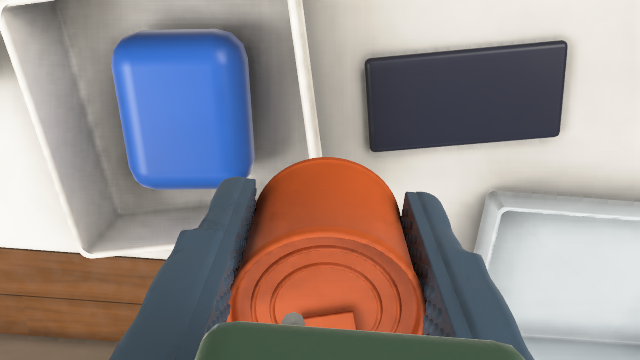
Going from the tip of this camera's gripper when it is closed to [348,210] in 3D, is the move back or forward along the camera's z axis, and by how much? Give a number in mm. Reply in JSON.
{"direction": "back", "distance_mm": 38}

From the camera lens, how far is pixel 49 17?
0.315 meters

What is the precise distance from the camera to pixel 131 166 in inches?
12.67

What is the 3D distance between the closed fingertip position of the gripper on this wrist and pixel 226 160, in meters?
0.159

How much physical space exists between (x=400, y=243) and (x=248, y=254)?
1.54 inches

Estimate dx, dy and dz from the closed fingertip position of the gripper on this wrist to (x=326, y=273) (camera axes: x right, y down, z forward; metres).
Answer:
(-0.001, 0.014, -0.042)

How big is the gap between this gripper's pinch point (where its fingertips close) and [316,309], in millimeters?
45

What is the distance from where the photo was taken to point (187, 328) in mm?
96

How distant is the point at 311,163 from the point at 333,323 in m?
0.052

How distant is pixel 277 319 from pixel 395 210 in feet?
0.166

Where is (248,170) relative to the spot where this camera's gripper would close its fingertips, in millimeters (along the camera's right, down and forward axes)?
(-49, -15, 161)

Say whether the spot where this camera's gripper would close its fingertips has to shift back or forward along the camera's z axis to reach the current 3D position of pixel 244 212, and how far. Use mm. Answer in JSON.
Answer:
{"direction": "back", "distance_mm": 26}

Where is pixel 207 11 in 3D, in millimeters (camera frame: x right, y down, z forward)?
(-71, -106, 322)

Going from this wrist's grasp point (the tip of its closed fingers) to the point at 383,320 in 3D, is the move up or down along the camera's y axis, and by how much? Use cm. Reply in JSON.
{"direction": "down", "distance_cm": 2.7}

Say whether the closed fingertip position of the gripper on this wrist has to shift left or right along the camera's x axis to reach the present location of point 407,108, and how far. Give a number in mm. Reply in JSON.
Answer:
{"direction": "right", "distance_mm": 55}

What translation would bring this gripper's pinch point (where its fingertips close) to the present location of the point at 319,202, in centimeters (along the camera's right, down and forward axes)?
(-0.3, -0.3, -3.5)

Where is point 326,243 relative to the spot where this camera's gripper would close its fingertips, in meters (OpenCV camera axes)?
(-0.001, 0.006, -0.046)

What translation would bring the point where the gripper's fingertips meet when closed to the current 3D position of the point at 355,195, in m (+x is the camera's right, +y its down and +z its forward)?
(0.007, -0.005, -0.028)

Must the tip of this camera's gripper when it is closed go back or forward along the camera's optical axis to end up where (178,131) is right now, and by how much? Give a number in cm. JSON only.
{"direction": "forward", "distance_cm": 13.8}

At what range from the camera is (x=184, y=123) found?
0.304m
